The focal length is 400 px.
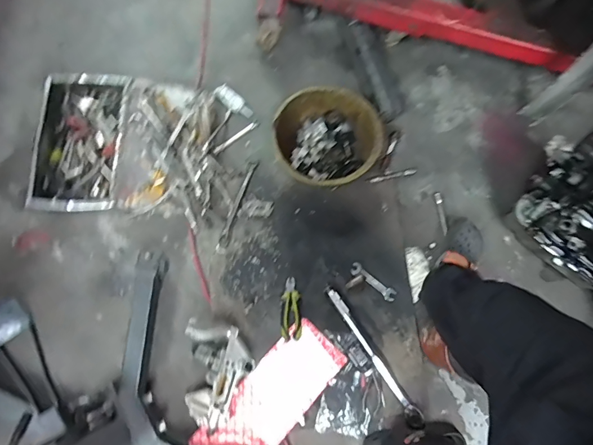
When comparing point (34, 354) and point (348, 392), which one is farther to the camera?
point (348, 392)

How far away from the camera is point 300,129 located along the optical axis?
1284 mm

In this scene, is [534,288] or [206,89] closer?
[534,288]

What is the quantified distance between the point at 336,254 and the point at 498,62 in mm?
877

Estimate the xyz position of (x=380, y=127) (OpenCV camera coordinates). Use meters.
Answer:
(0.248, -0.278, 1.158)

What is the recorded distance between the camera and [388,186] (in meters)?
1.250

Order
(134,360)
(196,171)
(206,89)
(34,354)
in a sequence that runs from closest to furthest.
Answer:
(34,354)
(134,360)
(196,171)
(206,89)

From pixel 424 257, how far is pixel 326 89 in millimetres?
593

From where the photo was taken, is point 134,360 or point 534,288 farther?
point 534,288

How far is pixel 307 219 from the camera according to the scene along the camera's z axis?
1228 millimetres

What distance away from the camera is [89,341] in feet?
3.920

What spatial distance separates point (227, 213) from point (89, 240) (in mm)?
422

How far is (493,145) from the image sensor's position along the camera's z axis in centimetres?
131.5

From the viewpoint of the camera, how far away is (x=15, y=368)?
939 millimetres

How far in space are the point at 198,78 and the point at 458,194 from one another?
93.4 cm

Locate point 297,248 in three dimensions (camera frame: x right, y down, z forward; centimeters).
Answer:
(0.4, 7.7, 120.4)

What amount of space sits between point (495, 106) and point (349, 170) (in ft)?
1.933

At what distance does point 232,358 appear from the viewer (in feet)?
3.530

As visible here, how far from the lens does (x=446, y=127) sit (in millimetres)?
1326

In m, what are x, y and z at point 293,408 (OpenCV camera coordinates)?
(-0.007, 0.522, 1.123)

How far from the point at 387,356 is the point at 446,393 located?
0.199 meters

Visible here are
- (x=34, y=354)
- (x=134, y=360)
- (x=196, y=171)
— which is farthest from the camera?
(x=196, y=171)

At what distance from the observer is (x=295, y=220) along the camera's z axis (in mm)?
1220
